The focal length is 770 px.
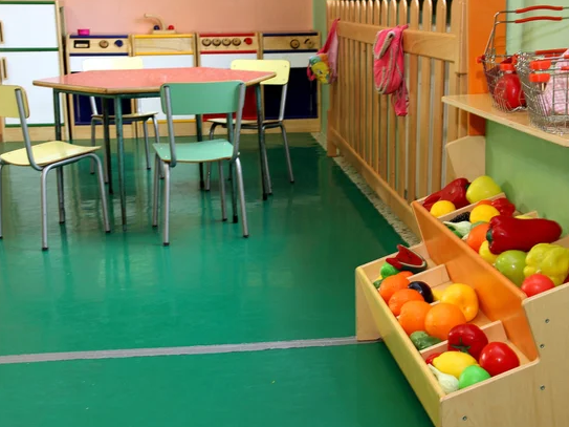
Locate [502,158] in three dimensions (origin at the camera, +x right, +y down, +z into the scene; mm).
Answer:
(773, -193, 2737)

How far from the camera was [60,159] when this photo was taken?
3989 mm

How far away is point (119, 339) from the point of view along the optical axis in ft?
9.30

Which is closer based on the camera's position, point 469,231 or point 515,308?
point 515,308

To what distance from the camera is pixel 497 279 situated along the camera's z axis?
82.4 inches

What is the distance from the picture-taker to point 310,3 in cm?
762

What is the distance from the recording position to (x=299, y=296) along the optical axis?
3208mm

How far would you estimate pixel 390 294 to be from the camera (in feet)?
8.09

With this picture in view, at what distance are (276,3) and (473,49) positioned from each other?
4995 mm

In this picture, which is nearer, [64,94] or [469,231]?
[469,231]

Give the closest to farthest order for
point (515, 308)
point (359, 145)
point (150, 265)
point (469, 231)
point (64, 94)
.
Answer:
point (515, 308) → point (469, 231) → point (150, 265) → point (359, 145) → point (64, 94)

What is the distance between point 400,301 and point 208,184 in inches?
111

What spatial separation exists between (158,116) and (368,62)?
9.36ft

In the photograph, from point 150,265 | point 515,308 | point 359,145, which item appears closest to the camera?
point 515,308

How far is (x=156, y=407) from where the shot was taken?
233 cm

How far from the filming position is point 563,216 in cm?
232

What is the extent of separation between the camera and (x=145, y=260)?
12.2 feet

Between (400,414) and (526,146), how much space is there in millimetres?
966

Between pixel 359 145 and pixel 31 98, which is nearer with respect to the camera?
pixel 359 145

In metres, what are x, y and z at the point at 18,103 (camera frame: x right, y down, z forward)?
(-1.28, -0.53, 3.76)

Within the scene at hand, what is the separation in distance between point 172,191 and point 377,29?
170cm

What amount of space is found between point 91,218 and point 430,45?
86.3 inches

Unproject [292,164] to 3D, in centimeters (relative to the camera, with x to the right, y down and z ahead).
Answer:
(6, -37, 588)
